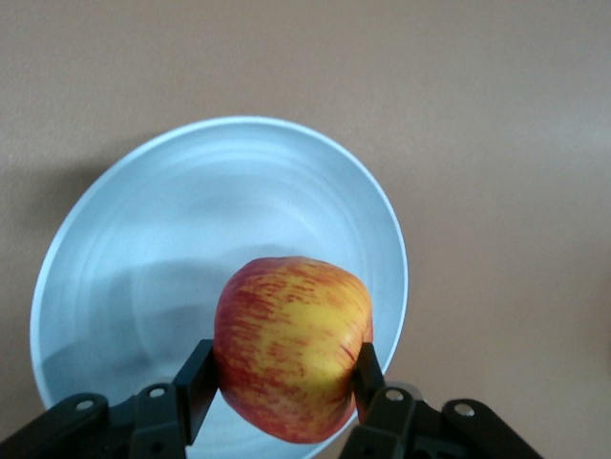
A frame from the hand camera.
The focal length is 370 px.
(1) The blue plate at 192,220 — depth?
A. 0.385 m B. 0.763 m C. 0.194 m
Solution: C. 0.194 m
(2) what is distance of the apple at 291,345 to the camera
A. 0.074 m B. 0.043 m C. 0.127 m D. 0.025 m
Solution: C. 0.127 m
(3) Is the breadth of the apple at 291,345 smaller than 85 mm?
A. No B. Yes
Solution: B. Yes
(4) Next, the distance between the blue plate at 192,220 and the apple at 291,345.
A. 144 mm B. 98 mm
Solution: B. 98 mm
